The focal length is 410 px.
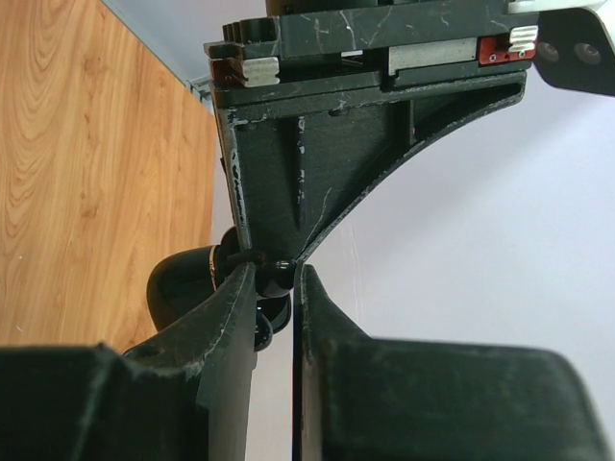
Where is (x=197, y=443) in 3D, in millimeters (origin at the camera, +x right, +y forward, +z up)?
(-18, 65, -34)

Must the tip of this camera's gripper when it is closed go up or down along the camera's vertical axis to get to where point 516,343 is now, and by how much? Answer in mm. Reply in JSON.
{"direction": "down", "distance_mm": 111}

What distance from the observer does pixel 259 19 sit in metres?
0.10

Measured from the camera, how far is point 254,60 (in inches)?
3.99

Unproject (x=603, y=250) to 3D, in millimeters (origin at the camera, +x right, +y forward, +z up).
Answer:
(335, 482, -22)

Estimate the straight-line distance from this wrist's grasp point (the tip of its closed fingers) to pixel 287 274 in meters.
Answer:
0.01

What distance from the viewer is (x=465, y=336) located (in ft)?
1.65

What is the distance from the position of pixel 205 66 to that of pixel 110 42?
8.38 inches

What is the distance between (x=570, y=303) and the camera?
47.6 centimetres

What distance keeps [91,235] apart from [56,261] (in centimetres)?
5.6

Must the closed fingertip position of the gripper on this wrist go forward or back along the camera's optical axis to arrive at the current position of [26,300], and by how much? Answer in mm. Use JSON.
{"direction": "forward", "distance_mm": 215}

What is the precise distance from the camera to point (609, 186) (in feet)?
1.64

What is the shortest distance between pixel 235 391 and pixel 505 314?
473 mm

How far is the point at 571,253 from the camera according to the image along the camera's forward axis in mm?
491

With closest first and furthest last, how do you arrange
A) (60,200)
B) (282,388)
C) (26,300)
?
(26,300) < (60,200) < (282,388)

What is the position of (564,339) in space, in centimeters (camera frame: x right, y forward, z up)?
(28.2, 46.7, -12.0)

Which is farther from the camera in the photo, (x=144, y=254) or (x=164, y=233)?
(x=164, y=233)

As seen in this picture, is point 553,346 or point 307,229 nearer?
point 307,229

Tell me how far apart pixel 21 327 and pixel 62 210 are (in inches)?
4.92

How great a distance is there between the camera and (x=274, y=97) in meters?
0.12

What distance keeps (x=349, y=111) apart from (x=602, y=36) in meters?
0.09

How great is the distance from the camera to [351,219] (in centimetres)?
59.9

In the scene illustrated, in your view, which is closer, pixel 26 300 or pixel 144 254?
pixel 26 300

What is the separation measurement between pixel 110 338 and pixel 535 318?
0.48 metres

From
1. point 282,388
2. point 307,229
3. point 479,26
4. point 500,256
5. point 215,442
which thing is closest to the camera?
point 215,442

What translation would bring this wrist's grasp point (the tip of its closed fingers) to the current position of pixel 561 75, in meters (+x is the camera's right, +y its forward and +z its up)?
(0.115, 0.019, 0.079)

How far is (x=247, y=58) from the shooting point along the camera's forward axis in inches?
3.95
